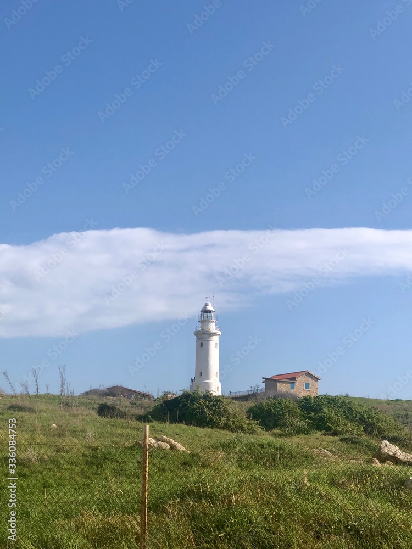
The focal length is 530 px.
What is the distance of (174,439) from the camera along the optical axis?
1802cm

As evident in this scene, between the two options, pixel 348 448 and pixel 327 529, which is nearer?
pixel 327 529

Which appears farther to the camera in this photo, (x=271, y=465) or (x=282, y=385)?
(x=282, y=385)

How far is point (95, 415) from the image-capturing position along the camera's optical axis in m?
26.3

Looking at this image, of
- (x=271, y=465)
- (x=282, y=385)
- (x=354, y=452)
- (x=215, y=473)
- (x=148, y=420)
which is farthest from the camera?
(x=282, y=385)

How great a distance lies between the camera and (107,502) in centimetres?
838

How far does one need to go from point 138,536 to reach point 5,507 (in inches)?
120

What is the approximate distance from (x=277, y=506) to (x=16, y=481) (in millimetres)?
6133

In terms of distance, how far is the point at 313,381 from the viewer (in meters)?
49.5

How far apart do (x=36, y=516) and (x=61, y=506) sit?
499 millimetres

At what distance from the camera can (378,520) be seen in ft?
21.2

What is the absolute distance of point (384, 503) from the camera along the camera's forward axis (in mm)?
7582

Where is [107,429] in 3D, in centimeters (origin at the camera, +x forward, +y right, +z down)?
(1911, -359, 563)

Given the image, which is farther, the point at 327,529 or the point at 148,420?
the point at 148,420

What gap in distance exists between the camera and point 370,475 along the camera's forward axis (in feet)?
31.9

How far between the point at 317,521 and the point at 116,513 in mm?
2889

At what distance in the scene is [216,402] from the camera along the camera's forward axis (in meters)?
27.5

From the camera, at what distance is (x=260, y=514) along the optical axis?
21.8ft

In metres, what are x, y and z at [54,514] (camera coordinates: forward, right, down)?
(7.84, -2.26, 3.58)

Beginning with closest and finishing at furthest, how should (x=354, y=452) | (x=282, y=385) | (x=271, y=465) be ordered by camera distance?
1. (x=271, y=465)
2. (x=354, y=452)
3. (x=282, y=385)

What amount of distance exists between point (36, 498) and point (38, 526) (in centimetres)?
215

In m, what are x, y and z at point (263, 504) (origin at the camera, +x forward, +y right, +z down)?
(6.93, 0.76, 3.04)

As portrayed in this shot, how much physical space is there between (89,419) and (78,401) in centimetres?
1706
